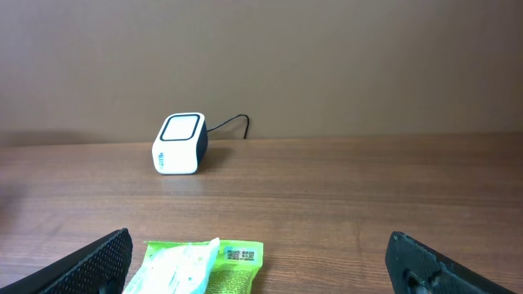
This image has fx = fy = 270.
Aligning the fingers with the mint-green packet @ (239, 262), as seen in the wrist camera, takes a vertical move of 6.7 in down.
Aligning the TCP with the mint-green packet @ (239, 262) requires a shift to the left.
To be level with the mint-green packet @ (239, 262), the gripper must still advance 5.6 in.
